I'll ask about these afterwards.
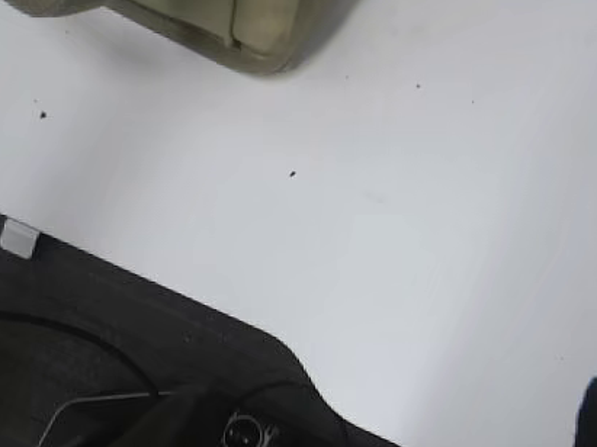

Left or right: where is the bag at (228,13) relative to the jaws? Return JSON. {"result": "left"}
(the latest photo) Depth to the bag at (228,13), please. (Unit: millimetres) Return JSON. {"result_mm": 385}
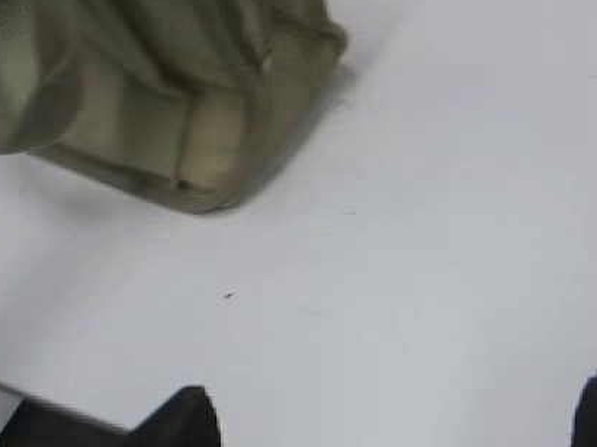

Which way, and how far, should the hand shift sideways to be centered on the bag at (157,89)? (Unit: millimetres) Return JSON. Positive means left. {"left_mm": 126}
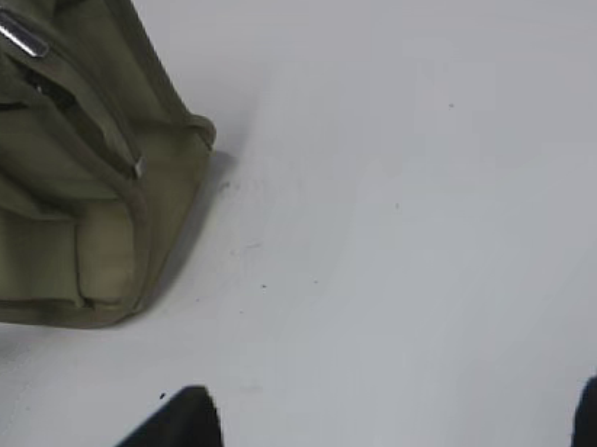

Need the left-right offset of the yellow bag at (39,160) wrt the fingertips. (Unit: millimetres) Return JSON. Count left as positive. {"left_mm": 173}
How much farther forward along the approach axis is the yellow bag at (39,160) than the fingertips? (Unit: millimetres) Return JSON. {"result_mm": 256}
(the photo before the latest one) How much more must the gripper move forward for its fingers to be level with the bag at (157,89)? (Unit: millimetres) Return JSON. {"result_mm": 307}
